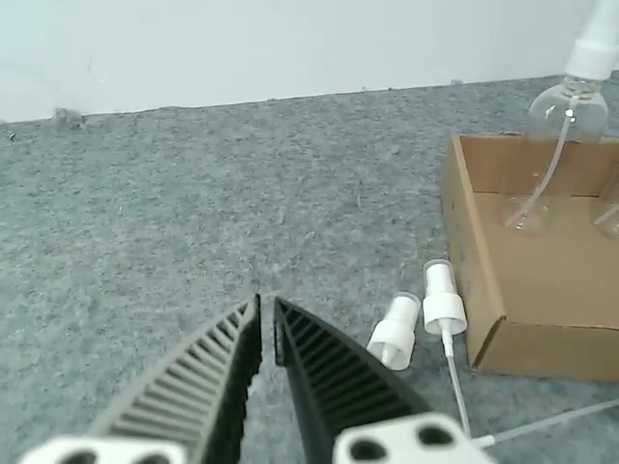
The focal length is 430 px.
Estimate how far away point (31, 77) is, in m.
0.431
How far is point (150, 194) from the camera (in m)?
0.363
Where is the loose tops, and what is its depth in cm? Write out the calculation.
Position in the image: (395, 333)
Endpoints: (377, 325), (414, 335)
Size in pixels = sqrt((414 - 377)**2 + (335 - 325)**2) = 38 px
Actual size ~ 2.1 cm
Distance = focal length * actual size / size in pixels = 430 * 2.1 / 38 = 23.8 cm
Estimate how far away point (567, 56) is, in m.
0.472
